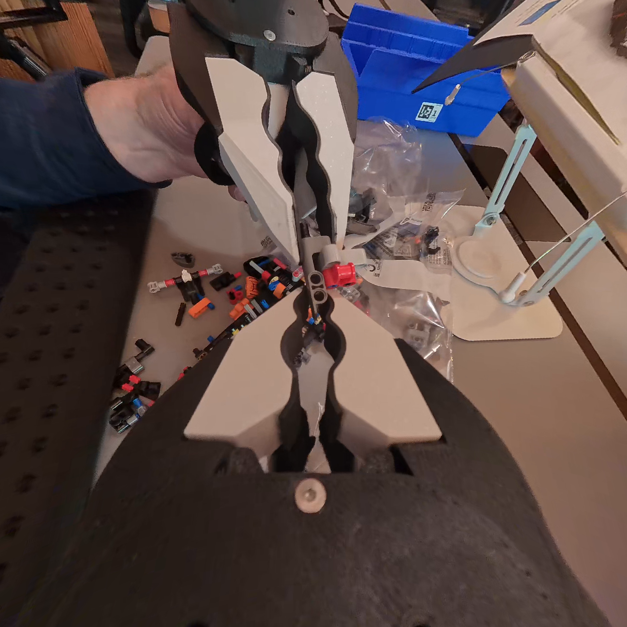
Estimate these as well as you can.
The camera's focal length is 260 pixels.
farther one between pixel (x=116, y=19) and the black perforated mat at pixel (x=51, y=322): pixel (x=116, y=19)
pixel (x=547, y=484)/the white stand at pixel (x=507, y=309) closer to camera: pixel (x=547, y=484)
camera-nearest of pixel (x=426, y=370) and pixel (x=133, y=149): pixel (x=426, y=370)
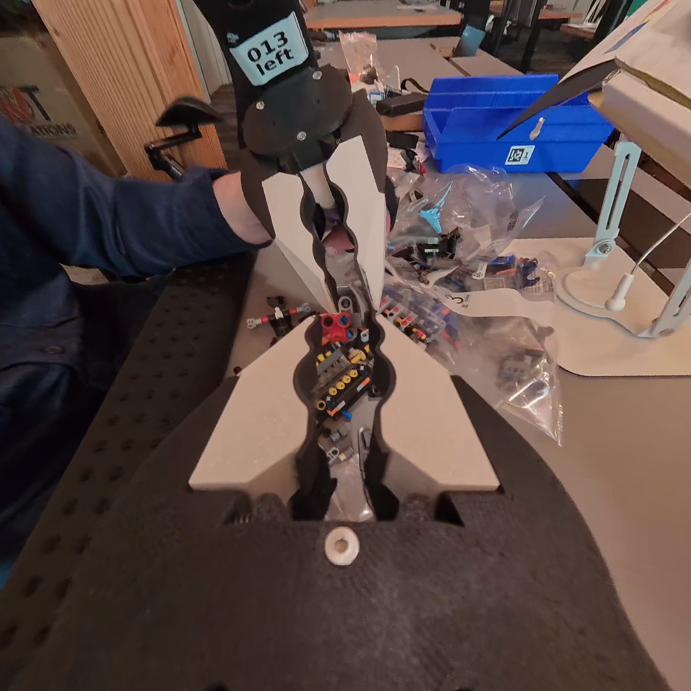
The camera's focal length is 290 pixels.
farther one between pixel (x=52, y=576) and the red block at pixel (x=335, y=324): pixel (x=52, y=576)
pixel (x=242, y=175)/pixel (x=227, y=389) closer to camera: pixel (x=227, y=389)
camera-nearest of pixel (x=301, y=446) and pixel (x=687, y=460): pixel (x=301, y=446)
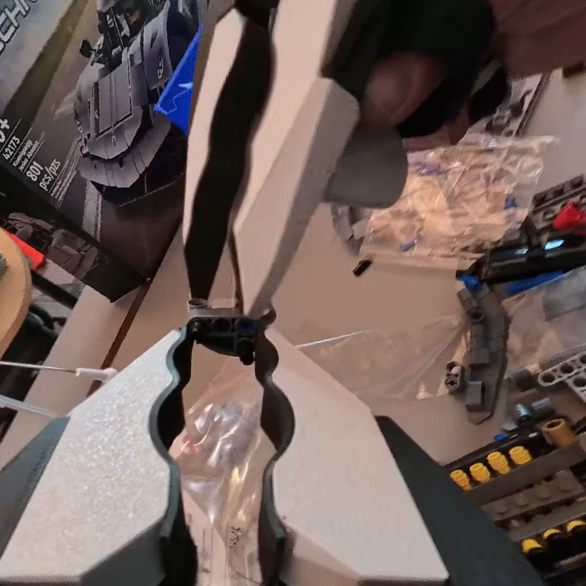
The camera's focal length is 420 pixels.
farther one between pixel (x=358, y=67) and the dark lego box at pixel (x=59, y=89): the dark lego box at pixel (x=59, y=89)
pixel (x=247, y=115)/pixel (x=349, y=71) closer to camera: pixel (x=349, y=71)
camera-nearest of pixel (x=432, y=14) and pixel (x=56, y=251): pixel (x=432, y=14)
